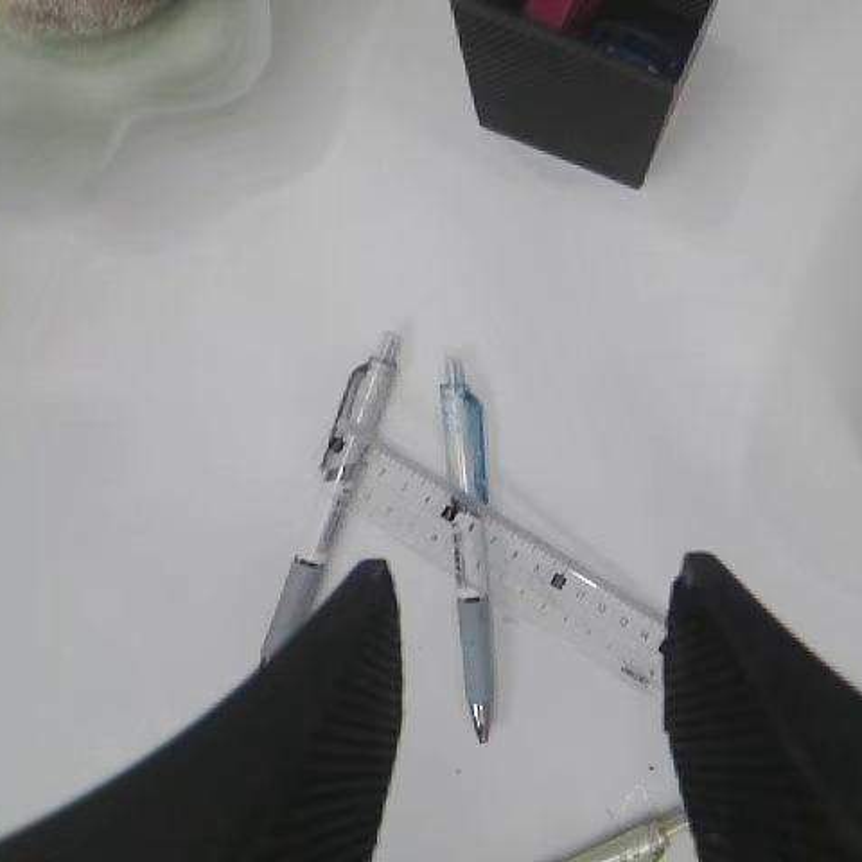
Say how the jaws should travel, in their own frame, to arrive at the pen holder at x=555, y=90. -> The fingertips will meet the pen holder at x=555, y=90 after a gripper-frame move of 1.3 centimetres to the right, 4.5 centimetres up and 19.8 centimetres forward.
